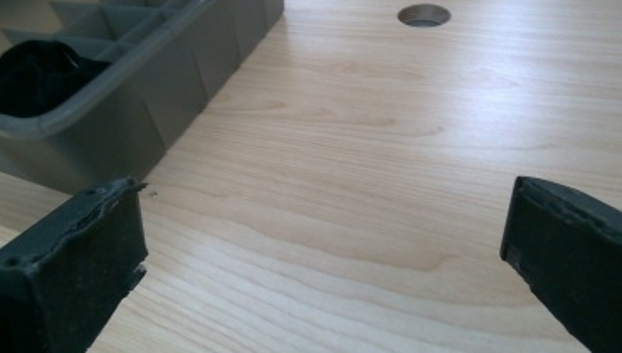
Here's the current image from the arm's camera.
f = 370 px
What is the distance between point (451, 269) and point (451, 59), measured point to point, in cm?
19.1 cm.
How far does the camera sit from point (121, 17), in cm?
33.3 cm.
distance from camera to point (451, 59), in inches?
12.0 in.
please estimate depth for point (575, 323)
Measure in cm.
7.4 cm.
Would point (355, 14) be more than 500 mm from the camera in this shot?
No.
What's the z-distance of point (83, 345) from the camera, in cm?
6.5 cm.
